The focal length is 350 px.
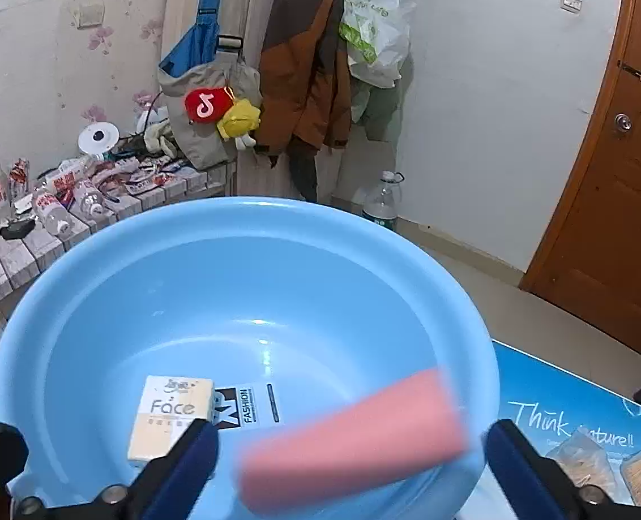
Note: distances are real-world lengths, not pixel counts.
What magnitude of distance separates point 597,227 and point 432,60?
0.968 metres

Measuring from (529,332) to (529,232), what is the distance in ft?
1.450

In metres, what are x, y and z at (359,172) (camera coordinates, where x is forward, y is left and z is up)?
(1.638, -0.179, 0.425)

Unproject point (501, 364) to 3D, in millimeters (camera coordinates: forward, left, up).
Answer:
(273, -165, -91)

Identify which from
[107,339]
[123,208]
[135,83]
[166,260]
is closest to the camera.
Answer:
[107,339]

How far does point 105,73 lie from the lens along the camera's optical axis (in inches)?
34.07

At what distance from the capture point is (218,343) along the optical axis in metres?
0.256

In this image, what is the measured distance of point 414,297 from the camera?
208 mm

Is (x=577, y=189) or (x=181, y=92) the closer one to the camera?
(x=181, y=92)

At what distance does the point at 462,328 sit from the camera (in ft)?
0.542

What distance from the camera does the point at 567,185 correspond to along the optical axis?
1126mm

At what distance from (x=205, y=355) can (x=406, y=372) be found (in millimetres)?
149

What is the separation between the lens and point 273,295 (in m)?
0.269

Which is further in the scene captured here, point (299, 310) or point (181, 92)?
point (181, 92)

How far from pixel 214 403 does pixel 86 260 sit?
0.130 meters

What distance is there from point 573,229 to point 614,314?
468mm

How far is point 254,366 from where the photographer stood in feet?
0.795

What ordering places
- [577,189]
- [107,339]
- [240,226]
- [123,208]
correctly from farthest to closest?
[577,189]
[123,208]
[240,226]
[107,339]

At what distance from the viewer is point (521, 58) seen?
40.33 inches

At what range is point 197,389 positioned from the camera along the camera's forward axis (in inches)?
7.66

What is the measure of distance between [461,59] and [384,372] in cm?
140.8

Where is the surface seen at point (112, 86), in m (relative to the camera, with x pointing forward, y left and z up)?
(0.919, 0.705, 0.623)
